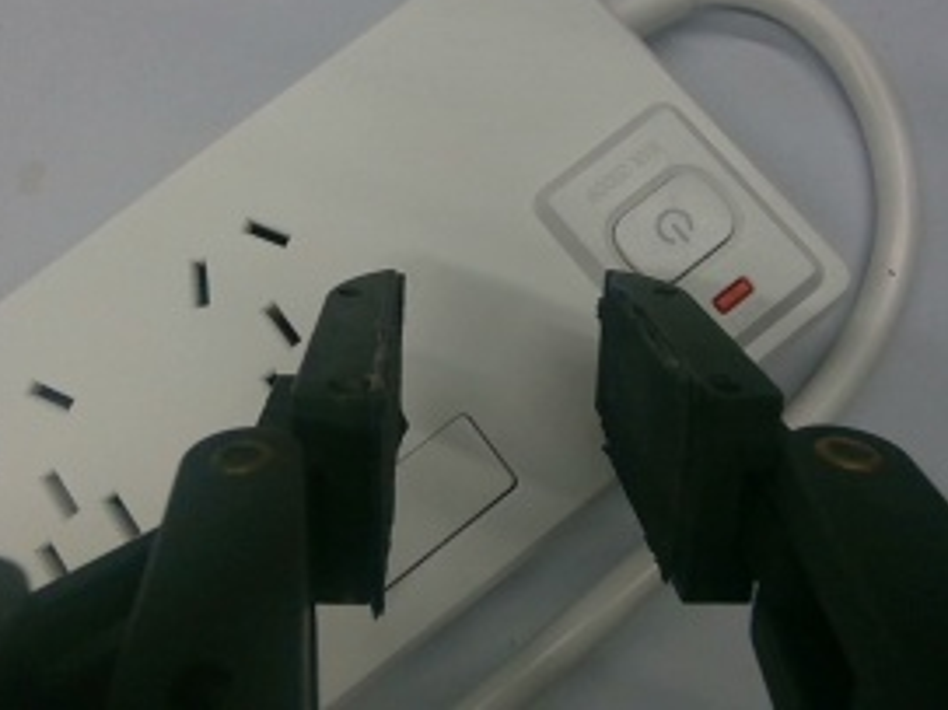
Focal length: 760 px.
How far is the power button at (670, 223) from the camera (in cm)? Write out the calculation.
Physical size ≈ 1.4 cm
Opposite edges: (644, 193), (701, 260)
Size in the image = √((701 − 644)² + (260 − 193)²) = 88 px
Distance = focal length × physical size ÷ size in the image = 760 × 1.4 ÷ 88 = 12.1 cm
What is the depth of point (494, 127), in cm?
12.7
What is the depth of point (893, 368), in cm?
13.7
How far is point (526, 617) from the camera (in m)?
0.132
